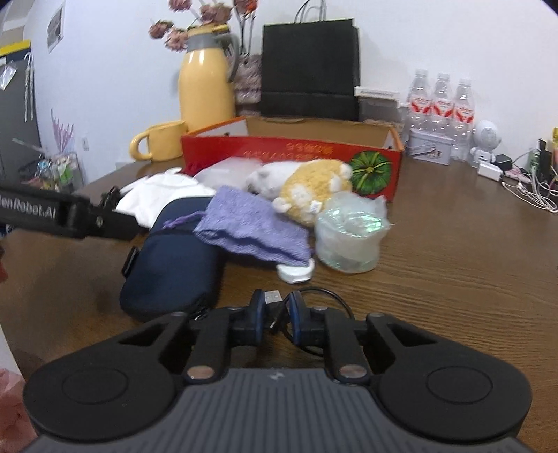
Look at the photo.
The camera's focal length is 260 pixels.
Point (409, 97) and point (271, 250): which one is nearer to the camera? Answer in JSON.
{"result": "point (271, 250)"}
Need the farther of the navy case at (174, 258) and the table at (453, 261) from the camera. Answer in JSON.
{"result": "table"}
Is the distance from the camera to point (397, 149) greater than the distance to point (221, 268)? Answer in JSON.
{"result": true}
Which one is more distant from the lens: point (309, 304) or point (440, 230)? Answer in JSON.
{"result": "point (440, 230)"}
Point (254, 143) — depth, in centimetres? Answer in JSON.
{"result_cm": 33.7}
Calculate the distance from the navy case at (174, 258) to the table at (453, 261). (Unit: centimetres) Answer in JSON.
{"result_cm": 24.8}
